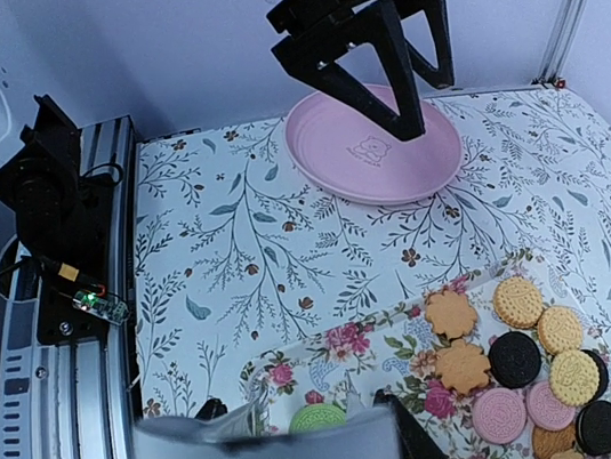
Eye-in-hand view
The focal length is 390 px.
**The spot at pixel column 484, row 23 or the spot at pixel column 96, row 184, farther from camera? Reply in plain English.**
The spot at pixel column 484, row 23 is farther.

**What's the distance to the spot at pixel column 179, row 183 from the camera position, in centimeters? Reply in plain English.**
That's 40.2 centimetres.

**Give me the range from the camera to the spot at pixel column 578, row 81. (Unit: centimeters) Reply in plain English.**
It's about 54.8 centimetres away.

